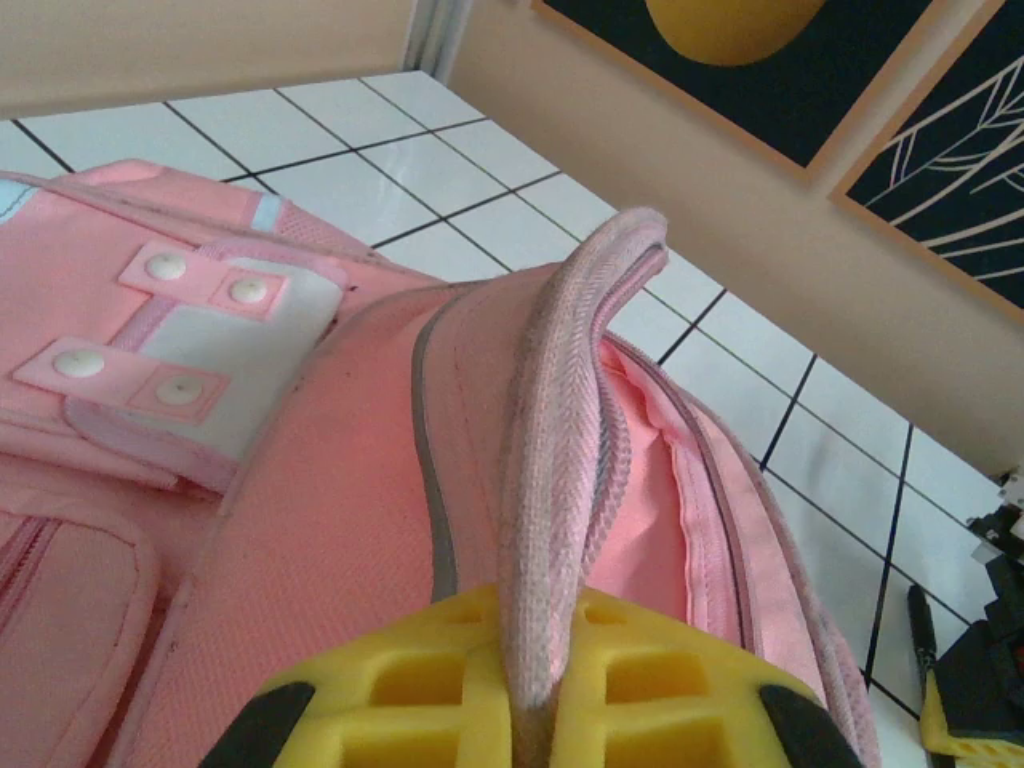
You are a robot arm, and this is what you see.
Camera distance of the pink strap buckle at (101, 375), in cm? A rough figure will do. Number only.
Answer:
22
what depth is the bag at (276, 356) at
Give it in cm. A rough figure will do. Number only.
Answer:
24
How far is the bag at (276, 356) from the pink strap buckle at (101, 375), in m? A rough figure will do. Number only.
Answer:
0.06
